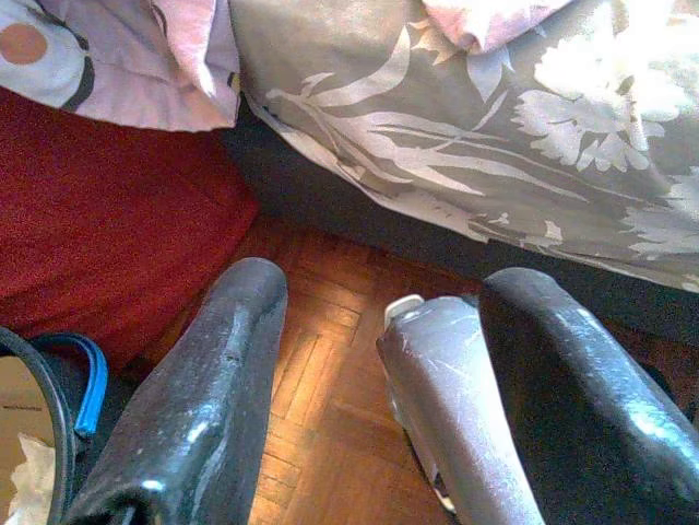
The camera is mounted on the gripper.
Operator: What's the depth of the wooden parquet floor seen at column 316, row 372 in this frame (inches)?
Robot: 24.8 inches
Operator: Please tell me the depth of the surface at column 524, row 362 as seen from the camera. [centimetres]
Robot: 8.1 centimetres
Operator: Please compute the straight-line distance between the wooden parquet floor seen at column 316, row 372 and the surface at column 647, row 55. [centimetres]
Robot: 51.4 centimetres
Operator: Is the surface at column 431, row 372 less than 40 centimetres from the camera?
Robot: yes
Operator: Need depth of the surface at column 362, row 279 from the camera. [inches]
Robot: 26.1 inches
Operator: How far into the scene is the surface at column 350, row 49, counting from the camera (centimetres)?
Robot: 32.0 centimetres
